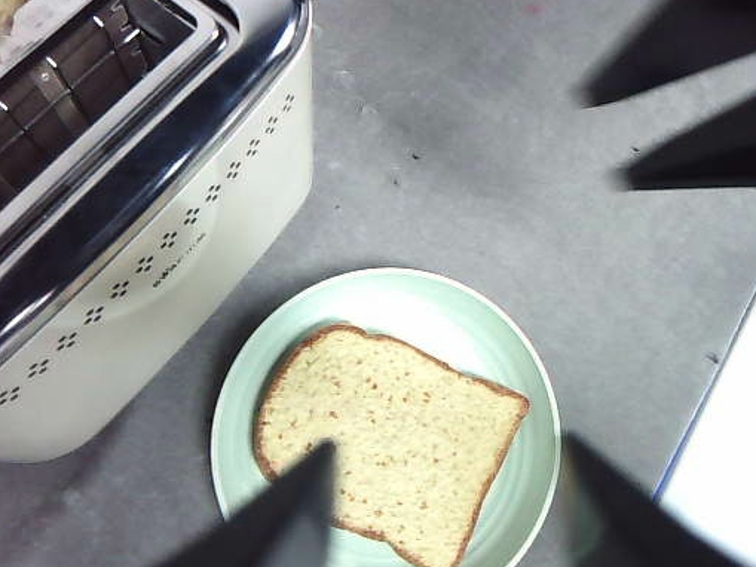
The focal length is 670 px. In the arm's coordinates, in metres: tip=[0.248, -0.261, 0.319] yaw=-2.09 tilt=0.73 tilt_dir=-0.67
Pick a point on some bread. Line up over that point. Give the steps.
Bread: at (424, 432)
Where the gripper would land: (388, 514)
Offset right in the image: about 0.019 m
Offset up in the image: about 0.045 m
Image right, in the arm's axes = (cos(yaw), sin(yaw)) = (cos(-2.09), sin(-2.09)) = (-0.496, -0.868)
Image up, in the arm's axes = (-sin(yaw), cos(yaw)) = (0.868, -0.496)
Move = offset right * image right + offset up * image up = 0.019 * (-0.496, -0.868) + 0.045 * (0.868, -0.496) = (0.030, -0.039) m
New position = tip + move = (0.248, -0.261) + (0.030, -0.039) = (0.278, -0.300) m
Distance to move = sqrt(0.030^2 + (-0.039)^2) = 0.049 m
Lined up before moving (within 0.02 m)? 0.049 >= 0.02, so no
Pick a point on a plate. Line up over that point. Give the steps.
Plate: at (427, 309)
Where the gripper would land: (388, 514)
Offset right in the image: about 0.023 m
Offset up in the image: about 0.126 m
Image right, in the arm's axes = (cos(yaw), sin(yaw)) = (cos(-2.09), sin(-2.09)) = (-0.496, -0.868)
Image up, in the arm's axes = (-sin(yaw), cos(yaw)) = (0.868, -0.496)
Move = offset right * image right + offset up * image up = 0.023 * (-0.496, -0.868) + 0.126 * (0.868, -0.496) = (0.098, -0.082) m
New position = tip + move = (0.248, -0.261) + (0.098, -0.082) = (0.346, -0.343) m
Distance to move = sqrt(0.098^2 + (-0.082)^2) = 0.128 m
Lined up before moving (within 0.02 m)? 0.128 >= 0.02, so no
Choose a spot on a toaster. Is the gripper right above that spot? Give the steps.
Toaster: at (138, 120)
Where the gripper would land: (388, 514)
Offset right in the image: about -0.101 m
Offset up in the image: about 0.131 m
Image right, in the arm's axes = (cos(yaw), sin(yaw)) = (cos(-2.09), sin(-2.09)) = (-0.496, -0.868)
Image up, in the arm's axes = (-sin(yaw), cos(yaw)) = (0.868, -0.496)
Move = offset right * image right + offset up * image up = -0.101 * (-0.496, -0.868) + 0.131 * (0.868, -0.496) = (0.164, 0.023) m
New position = tip + move = (0.248, -0.261) + (0.164, 0.023) = (0.412, -0.238) m
Distance to move = sqrt(0.164^2 + 0.023^2) = 0.166 m
Lined up (within 0.02 m)? 0.166 >= 0.02, so no
